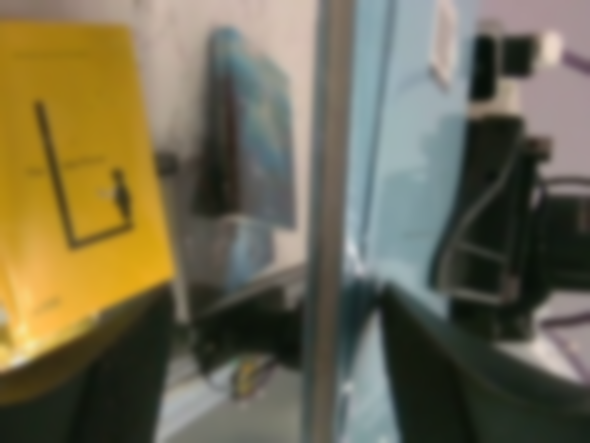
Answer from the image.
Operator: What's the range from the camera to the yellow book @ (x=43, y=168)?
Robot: 344 mm from the camera.
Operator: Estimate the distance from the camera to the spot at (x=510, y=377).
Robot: That's 81 mm.
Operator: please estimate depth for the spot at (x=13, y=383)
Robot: Roughly 76 mm from the viewpoint.
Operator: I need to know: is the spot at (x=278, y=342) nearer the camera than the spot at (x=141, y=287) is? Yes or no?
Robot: no
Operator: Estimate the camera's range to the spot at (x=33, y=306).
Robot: 345 mm from the camera.
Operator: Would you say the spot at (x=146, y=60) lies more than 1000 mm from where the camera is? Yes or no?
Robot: no
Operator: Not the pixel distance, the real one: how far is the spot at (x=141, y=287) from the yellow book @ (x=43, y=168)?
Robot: 130 mm
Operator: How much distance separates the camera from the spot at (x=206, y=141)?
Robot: 574 mm or so.
